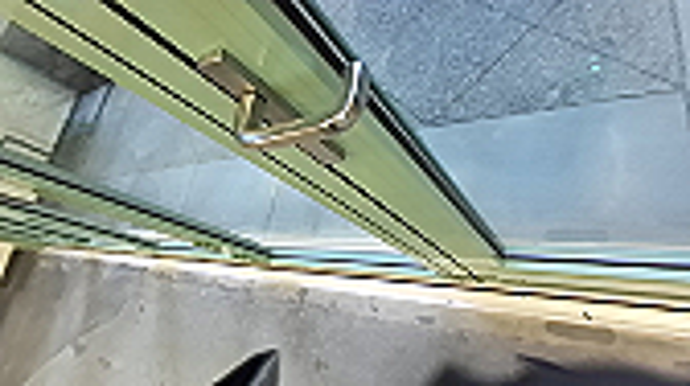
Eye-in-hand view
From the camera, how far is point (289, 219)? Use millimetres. 1574
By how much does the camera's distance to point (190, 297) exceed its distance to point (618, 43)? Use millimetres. 792
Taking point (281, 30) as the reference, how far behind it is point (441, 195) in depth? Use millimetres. 278
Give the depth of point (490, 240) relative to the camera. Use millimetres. 794
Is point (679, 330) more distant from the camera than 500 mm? yes
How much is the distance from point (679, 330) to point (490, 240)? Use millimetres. 530
